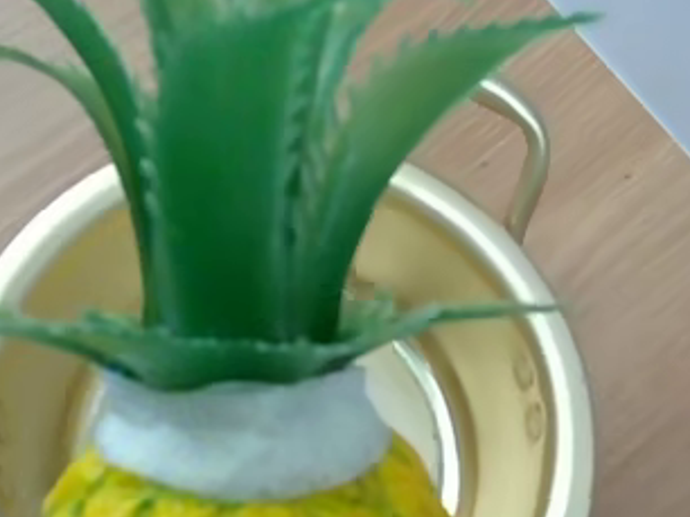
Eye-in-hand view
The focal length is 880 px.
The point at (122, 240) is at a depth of 0.24 metres.
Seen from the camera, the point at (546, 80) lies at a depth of 0.35 metres.
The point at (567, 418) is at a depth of 0.22 metres.
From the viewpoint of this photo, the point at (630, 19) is 0.33 metres away.
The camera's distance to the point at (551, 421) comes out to 0.22 metres.
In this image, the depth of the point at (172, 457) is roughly 0.10 metres.
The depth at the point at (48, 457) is 0.25 metres.
